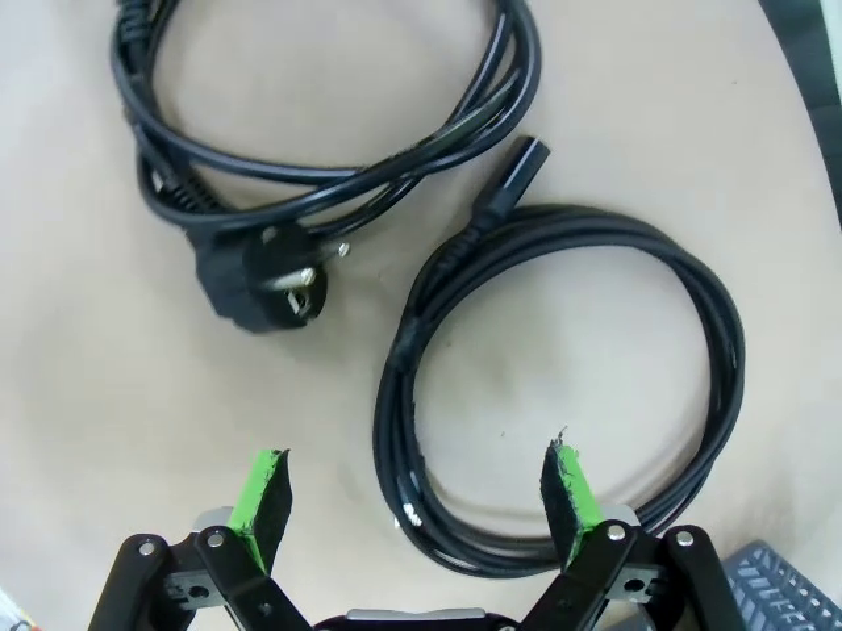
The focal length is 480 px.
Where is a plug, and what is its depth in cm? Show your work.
Location: (261, 276)
Edge pixels: (267, 228), (277, 329)
Size in the image = sqrt((277 - 267)**2 + (329 - 228)**2) = 101 px
True size ~ 3.3 cm
Distance = focal length * true size / size in the image = 480 * 3.3 / 101 = 15.7 cm
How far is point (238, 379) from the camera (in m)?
0.183
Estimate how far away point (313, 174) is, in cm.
14.5
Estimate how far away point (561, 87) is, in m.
0.162
